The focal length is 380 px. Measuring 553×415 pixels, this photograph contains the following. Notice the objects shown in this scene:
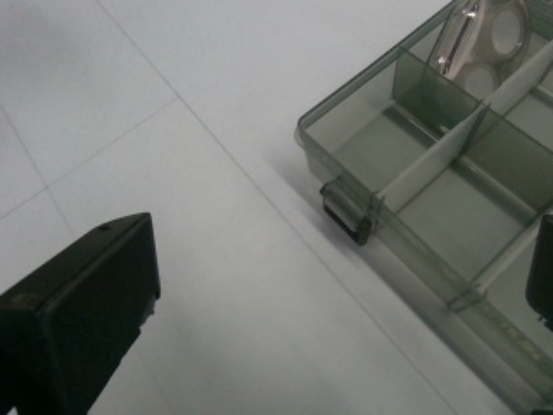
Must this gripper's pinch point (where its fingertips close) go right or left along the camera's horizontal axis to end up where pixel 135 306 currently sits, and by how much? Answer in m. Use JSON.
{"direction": "left", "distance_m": 0.048}

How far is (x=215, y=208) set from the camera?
0.20 meters

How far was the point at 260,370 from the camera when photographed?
165 millimetres

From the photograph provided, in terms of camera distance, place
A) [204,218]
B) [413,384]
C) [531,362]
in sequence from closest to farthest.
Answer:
[531,362], [413,384], [204,218]

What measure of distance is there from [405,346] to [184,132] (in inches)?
6.49

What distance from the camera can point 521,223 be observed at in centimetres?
16.7

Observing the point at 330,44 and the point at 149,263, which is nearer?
the point at 149,263

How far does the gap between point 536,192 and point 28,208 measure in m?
0.26

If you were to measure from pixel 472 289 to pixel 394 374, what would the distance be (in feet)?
0.18

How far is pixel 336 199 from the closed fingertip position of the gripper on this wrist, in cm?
4.8

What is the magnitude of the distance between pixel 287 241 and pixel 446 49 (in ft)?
0.39

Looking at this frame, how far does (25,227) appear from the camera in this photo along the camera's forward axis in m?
0.22

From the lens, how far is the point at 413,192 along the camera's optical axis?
0.17 meters

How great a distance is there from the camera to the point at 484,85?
17.3 centimetres

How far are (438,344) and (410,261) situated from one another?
0.04 meters

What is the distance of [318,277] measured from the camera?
176 millimetres

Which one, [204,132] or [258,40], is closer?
[204,132]

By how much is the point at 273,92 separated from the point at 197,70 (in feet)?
0.18

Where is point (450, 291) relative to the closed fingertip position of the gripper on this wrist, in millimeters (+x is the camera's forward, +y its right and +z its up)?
(27, 48, -26)

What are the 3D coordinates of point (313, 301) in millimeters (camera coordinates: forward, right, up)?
(172, 17, -43)

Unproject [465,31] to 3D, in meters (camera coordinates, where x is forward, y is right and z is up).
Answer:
(0.168, 0.089, 0.082)

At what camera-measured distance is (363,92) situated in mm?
178

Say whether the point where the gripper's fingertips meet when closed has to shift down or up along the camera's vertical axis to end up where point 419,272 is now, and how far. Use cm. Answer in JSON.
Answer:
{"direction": "down", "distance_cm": 2.1}

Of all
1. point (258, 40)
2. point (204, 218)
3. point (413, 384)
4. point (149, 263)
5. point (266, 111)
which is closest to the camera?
point (149, 263)

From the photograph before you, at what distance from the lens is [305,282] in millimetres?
177

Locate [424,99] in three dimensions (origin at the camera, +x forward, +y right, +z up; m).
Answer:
(0.180, 0.073, 0.054)

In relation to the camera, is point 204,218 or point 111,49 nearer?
point 204,218
